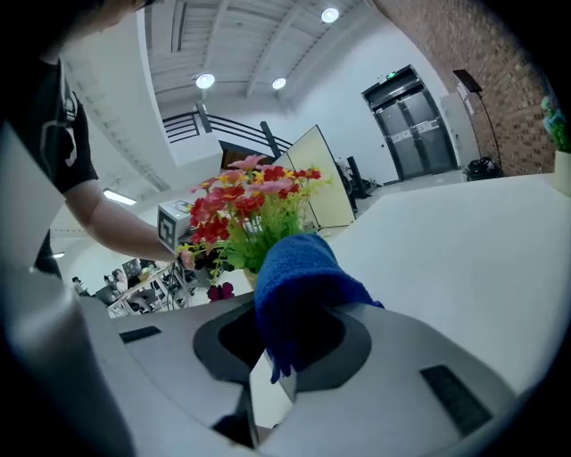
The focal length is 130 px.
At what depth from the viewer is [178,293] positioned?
2294 millimetres

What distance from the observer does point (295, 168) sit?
2.663 meters

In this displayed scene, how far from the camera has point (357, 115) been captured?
11.513ft

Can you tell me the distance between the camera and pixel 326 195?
2.436 m

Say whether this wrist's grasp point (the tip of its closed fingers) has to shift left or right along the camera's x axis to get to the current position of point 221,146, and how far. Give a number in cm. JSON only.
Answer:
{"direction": "left", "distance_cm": 160.2}

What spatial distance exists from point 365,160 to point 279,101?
15.636 feet

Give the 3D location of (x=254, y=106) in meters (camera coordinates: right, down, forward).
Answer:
(-1.267, -4.845, 4.364)

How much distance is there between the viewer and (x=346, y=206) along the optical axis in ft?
7.213

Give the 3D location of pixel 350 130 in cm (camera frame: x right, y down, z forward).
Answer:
(230.4, -338.9, 396.6)

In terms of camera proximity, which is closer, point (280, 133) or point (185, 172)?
point (185, 172)

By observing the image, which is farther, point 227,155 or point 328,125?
point 328,125

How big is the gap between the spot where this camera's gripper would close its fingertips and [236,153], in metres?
3.917

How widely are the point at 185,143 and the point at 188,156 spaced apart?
0.360m

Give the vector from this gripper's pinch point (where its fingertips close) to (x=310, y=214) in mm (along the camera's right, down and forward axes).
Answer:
(571, -293, 2875)

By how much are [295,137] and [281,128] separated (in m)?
0.745

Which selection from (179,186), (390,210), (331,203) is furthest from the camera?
(179,186)

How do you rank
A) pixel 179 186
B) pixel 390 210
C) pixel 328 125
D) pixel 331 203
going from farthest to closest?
pixel 328 125
pixel 179 186
pixel 331 203
pixel 390 210

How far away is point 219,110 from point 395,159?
6.311 meters

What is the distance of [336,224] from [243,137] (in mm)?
3520

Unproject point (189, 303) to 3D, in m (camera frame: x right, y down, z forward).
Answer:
(-1.646, 1.347, 1.820)

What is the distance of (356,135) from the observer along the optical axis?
3903mm

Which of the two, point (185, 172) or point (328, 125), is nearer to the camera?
point (185, 172)

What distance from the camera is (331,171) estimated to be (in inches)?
83.05

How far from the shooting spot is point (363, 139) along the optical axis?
3818 mm

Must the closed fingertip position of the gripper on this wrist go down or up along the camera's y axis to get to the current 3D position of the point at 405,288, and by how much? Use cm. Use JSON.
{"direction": "down", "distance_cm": 2.5}

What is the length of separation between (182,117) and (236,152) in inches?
68.68

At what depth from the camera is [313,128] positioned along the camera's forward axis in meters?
1.932
